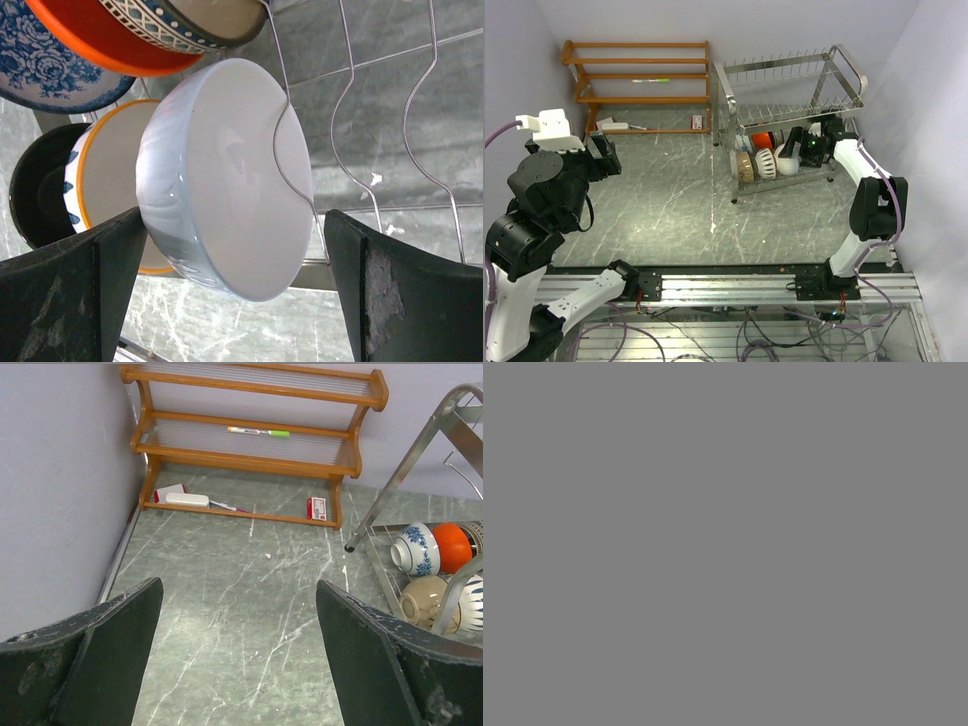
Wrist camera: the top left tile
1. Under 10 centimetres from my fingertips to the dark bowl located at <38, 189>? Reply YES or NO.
NO
